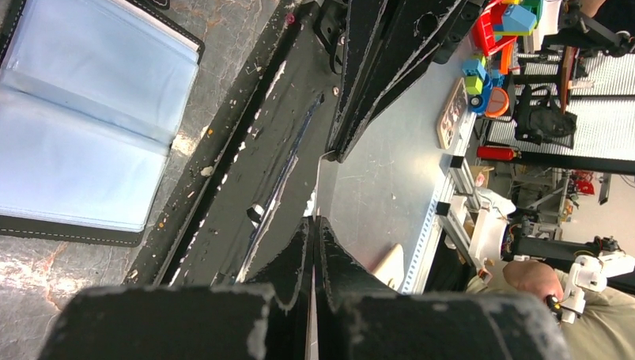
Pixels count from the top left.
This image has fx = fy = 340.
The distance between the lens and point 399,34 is 142 mm.
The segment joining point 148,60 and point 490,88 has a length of 761 mm.
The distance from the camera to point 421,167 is 617 mm.
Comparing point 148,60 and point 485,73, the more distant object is point 485,73.
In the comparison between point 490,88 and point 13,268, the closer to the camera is point 13,268.
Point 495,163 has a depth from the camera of 3967 mm.
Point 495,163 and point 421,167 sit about 3850 mm from each other.
